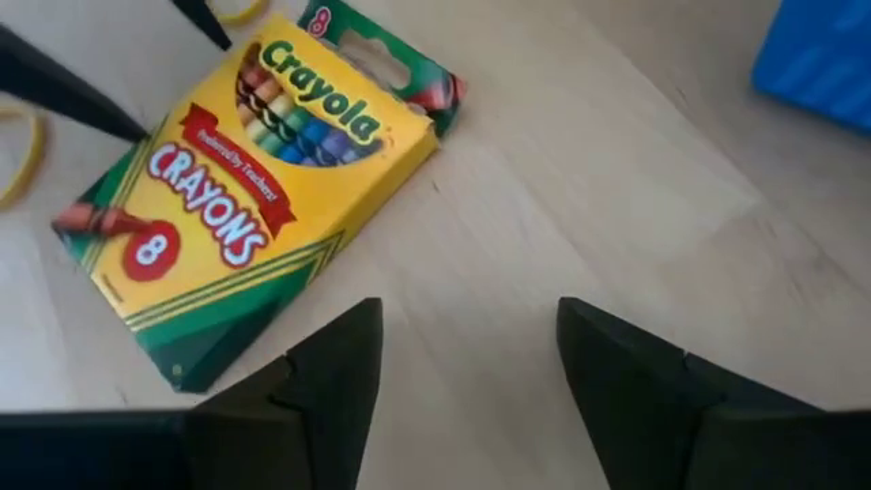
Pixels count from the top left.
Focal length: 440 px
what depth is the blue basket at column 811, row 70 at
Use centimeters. 10
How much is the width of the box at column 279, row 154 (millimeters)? 95
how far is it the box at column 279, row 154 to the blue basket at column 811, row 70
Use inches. 5
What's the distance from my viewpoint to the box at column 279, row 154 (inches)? 5
